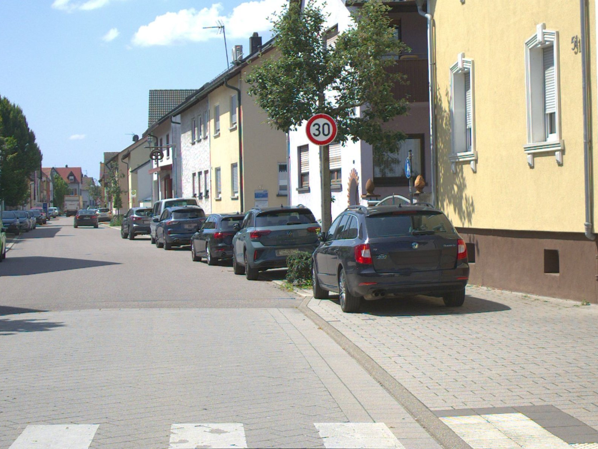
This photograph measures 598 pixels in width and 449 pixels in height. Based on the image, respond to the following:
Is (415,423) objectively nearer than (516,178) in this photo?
Yes

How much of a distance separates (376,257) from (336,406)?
750cm

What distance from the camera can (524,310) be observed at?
1773 centimetres

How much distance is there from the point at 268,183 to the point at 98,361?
36064mm

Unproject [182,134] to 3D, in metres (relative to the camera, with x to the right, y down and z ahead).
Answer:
(-6.85, -5.24, 75.09)

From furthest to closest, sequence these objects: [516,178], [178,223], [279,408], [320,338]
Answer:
[178,223], [516,178], [320,338], [279,408]

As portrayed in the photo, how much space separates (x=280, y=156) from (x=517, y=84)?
2873 centimetres

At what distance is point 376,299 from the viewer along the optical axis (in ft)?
58.9

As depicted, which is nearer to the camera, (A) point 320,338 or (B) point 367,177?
(A) point 320,338

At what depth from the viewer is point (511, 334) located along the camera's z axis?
14854mm

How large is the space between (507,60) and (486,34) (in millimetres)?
1056

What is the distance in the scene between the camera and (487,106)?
72.4ft

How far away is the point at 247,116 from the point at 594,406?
4087 centimetres

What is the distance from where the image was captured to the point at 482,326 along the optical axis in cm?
1598

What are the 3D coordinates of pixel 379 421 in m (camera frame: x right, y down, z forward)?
(0.59, 1.43, 9.36)

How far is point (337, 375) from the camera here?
474 inches

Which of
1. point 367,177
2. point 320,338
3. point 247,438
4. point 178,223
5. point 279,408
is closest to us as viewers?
point 247,438

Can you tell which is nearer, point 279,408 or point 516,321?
point 279,408

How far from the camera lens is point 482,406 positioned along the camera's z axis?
390 inches

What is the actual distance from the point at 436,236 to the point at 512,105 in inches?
171

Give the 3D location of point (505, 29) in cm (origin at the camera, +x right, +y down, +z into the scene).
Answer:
(339, -318, 2112)

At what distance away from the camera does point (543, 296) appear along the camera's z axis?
19.7 meters

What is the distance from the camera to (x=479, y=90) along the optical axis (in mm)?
23023
